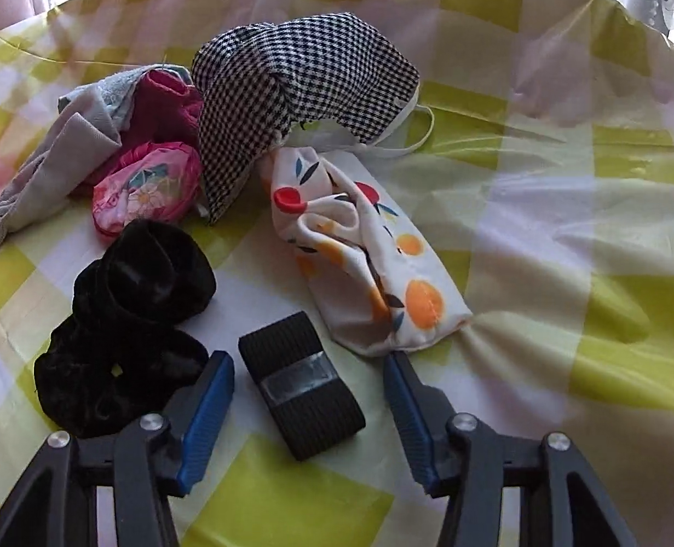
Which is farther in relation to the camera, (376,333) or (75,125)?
(75,125)

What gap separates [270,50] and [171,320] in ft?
0.387

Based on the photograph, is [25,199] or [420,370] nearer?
[420,370]

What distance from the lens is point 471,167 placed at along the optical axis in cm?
16.9

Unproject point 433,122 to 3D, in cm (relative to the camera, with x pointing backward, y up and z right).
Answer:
(-18.2, 9.0, 6.0)

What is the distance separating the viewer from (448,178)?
0.567 ft

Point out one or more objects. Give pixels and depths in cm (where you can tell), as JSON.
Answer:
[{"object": "yellow-and-white checked cloth", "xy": [551, 235], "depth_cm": 12.7}, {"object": "pink round pouch", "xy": [149, 191], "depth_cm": 15.1}, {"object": "black velvet scrunchie", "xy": [130, 328], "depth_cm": 9.9}, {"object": "white fruit-print pouch", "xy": [359, 251], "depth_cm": 12.5}, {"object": "black ribbed band", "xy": [302, 385]}, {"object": "black-and-white checked cloth", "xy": [299, 87], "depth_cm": 12.7}]

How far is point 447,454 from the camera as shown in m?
0.072

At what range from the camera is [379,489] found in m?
0.099

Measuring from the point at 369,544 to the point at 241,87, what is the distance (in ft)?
0.607

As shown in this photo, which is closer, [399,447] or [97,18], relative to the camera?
[399,447]

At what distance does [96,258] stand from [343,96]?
0.159 m

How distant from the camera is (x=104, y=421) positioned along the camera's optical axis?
91mm

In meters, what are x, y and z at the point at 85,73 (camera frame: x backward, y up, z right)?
(-0.235, 0.216, -0.264)

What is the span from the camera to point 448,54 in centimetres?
17.4

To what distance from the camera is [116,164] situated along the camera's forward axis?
0.175m

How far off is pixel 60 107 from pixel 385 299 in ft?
0.930

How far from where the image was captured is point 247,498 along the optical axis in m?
0.093
